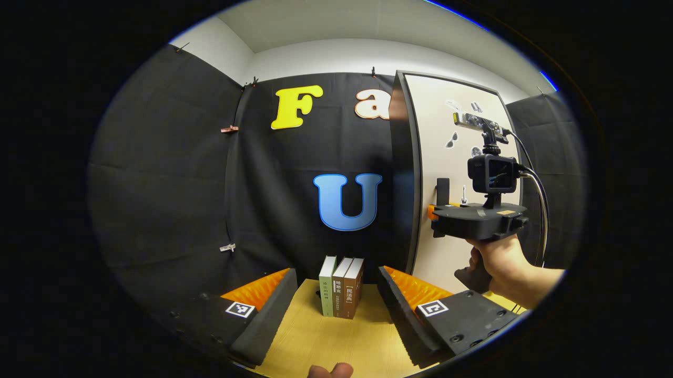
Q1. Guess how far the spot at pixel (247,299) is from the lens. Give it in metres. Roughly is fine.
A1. Around 0.08 m

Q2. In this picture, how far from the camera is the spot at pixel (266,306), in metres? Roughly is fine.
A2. Around 0.07 m

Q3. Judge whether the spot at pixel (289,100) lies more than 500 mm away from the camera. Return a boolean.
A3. True

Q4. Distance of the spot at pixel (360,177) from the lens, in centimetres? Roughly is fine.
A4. Around 80 cm

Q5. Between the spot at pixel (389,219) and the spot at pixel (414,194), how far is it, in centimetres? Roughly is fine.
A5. Around 47 cm

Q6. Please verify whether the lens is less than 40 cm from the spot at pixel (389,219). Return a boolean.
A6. False

